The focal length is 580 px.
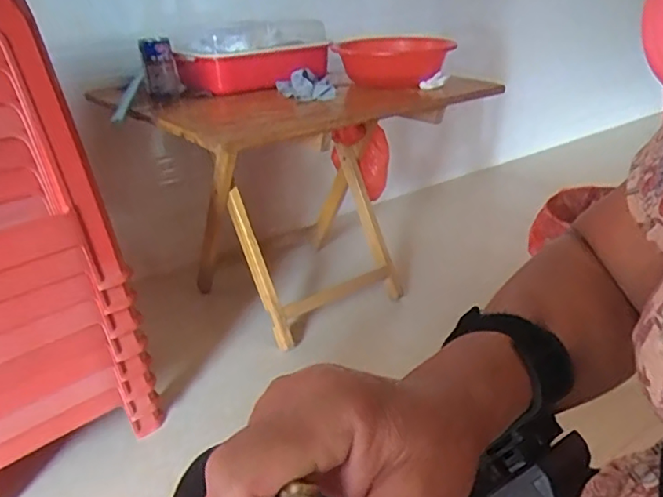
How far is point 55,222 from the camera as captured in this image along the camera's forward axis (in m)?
0.857

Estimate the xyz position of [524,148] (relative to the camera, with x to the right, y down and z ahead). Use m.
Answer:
(0.773, -0.401, 2.311)

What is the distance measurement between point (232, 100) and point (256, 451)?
1.080m

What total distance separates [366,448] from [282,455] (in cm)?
2.9

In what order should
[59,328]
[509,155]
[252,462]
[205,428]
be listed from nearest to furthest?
[252,462]
[59,328]
[205,428]
[509,155]

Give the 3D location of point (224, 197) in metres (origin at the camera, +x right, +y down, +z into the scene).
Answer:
(-0.232, -0.112, 1.254)

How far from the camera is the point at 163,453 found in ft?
3.378

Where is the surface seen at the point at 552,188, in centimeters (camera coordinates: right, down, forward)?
(91.2, -24.7, 237.9)

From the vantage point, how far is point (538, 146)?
2.357m

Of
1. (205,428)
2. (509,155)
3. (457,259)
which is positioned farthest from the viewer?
(509,155)

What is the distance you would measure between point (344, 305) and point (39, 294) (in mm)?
701

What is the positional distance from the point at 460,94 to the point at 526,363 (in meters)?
0.974

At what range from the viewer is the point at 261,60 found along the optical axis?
119.8 cm

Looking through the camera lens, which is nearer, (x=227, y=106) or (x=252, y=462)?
(x=252, y=462)

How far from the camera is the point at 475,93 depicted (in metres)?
1.170

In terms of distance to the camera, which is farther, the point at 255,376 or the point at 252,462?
the point at 255,376

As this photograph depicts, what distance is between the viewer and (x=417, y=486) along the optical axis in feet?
0.600

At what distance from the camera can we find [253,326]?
1.353 metres

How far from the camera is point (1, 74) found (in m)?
0.775

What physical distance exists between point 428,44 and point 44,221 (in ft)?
2.723

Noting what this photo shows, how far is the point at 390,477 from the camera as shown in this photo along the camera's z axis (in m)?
0.188

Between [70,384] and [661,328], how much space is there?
0.927 m

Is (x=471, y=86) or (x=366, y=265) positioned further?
(x=366, y=265)
